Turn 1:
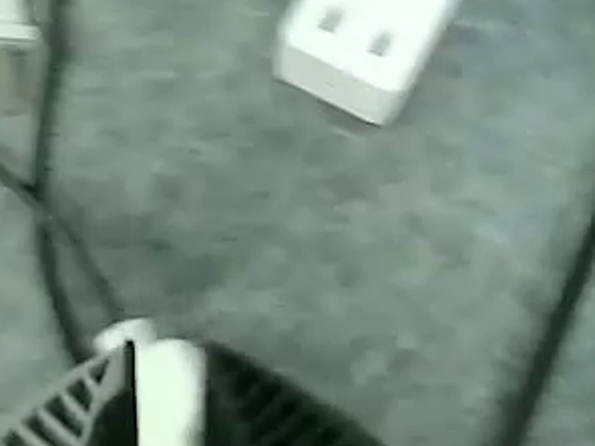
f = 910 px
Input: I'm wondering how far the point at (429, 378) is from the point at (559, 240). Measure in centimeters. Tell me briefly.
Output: The distance is about 4.4 cm.
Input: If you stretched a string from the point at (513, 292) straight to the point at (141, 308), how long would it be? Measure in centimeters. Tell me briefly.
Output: Roughly 8.1 cm in a straight line.
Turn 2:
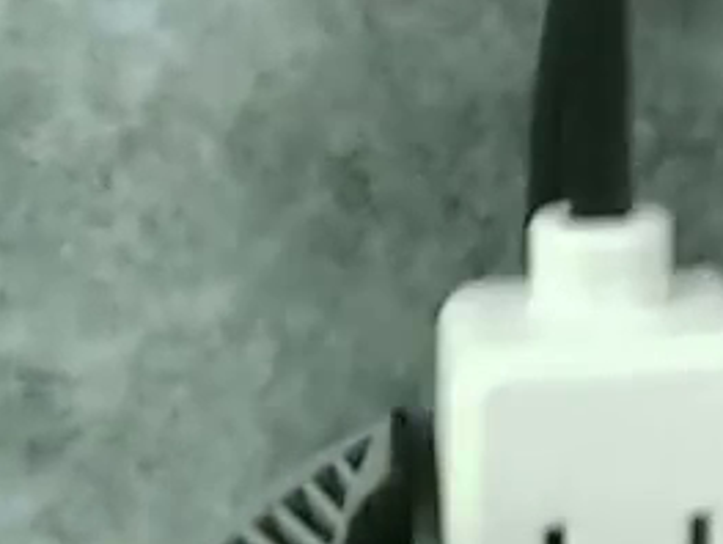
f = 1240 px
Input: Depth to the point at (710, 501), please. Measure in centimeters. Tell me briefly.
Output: That's 9.8 cm.
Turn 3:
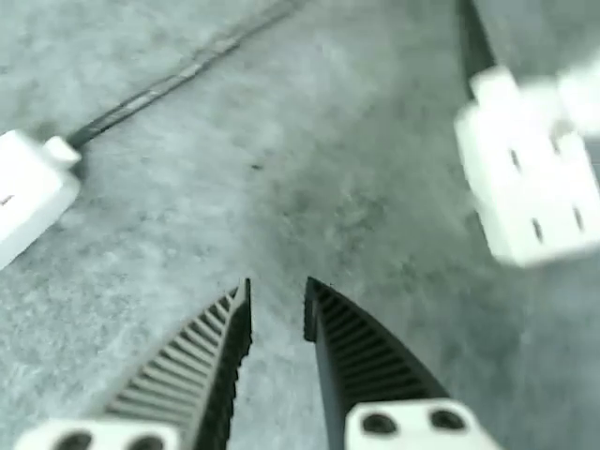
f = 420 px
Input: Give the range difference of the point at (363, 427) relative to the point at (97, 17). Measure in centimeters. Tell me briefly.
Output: Roughly -8.9 cm.
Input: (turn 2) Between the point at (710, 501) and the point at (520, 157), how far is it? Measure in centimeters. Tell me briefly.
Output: Just about 3.5 cm.
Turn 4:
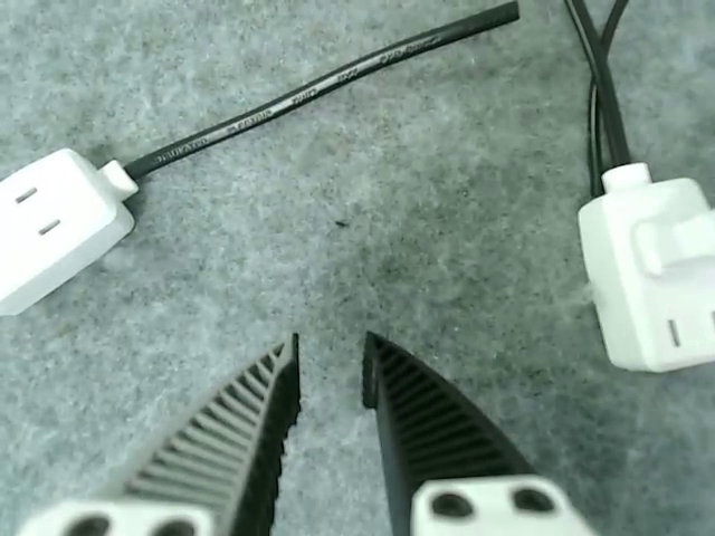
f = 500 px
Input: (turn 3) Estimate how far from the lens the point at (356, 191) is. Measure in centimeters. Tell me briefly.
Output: It's about 15.0 cm away.
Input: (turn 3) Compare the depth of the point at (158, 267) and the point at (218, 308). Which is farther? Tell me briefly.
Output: The point at (158, 267) sits farther back.
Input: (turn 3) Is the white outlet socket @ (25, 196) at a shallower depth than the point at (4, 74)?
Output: Yes
